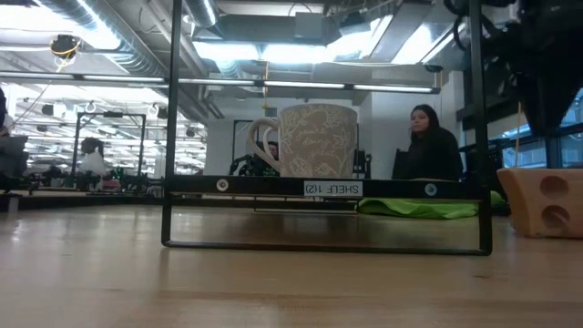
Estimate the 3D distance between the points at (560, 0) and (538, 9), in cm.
2.0
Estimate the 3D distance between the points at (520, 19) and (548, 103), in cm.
11.4
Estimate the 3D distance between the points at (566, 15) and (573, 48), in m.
0.046
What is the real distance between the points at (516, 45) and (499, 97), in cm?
10.9
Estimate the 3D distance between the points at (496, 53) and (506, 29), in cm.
2.7
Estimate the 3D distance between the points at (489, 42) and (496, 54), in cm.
2.8
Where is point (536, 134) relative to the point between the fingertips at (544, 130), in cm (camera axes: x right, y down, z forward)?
0.6, 0.3, 1.7
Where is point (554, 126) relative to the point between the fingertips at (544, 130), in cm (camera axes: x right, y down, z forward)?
-0.7, -0.3, -2.1
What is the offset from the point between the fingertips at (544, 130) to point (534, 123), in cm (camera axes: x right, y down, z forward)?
0.4, -1.1, 2.0
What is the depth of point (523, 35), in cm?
34.9
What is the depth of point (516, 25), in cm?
36.0
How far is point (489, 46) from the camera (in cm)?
35.9
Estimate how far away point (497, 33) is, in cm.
34.8
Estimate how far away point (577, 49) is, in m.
0.309
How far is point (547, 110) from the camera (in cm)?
33.2
